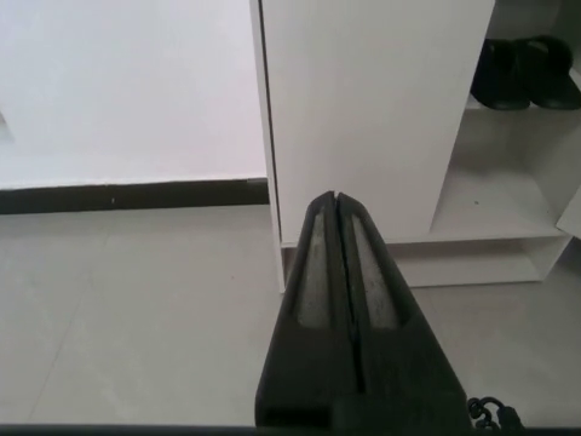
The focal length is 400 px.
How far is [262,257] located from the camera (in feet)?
2.297

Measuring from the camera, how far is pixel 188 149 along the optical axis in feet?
2.363

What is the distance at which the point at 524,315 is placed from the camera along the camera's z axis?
0.600 meters

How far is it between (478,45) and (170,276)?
556 millimetres

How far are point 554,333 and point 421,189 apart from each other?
32.2 centimetres

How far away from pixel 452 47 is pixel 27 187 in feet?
2.512

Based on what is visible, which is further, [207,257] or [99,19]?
[207,257]

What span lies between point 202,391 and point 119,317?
19.1 cm

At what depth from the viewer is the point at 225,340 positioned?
0.587 metres

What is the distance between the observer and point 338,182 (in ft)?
1.574

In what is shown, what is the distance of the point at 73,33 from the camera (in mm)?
589

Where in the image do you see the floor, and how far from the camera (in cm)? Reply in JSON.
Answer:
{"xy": [98, 327], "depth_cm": 61.3}

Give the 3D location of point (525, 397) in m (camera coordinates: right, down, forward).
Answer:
(0.312, 0.239, 0.511)

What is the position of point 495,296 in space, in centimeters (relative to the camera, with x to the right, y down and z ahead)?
(33.0, 12.6, 62.7)

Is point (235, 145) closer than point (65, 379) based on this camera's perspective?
No

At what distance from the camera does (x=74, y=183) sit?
2.496 ft

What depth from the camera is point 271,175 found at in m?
0.469
